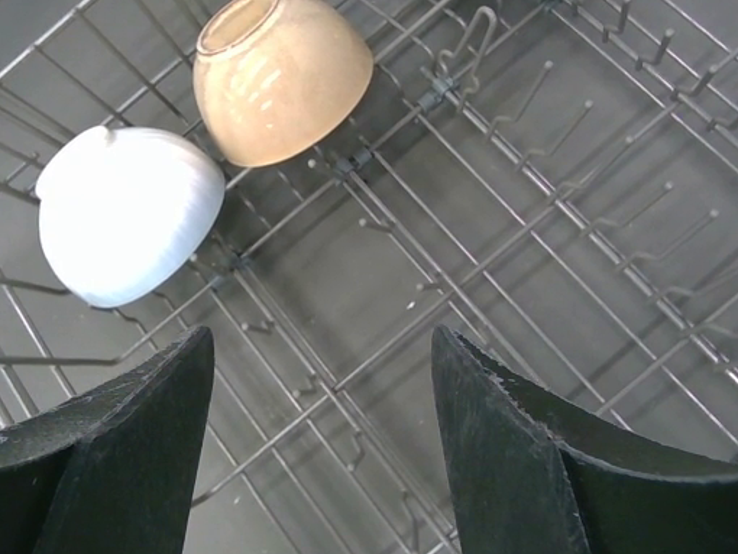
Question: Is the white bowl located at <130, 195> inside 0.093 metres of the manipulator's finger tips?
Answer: no

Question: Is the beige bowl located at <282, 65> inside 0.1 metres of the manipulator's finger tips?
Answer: no

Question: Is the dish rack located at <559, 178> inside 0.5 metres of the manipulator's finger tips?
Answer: yes

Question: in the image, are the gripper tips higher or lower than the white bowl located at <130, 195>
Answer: lower

